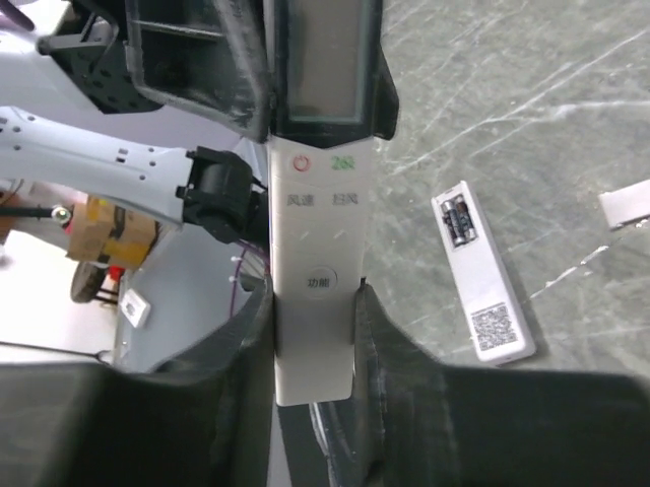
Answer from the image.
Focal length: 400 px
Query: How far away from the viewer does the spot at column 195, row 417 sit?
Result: about 6.4 cm
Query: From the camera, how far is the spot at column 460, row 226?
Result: about 32.6 cm
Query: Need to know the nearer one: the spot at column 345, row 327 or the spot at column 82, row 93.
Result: the spot at column 345, row 327
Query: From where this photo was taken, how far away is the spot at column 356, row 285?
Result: about 13.0 cm
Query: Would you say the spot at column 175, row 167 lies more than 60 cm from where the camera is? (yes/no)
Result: no
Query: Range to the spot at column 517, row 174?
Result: about 32.8 cm
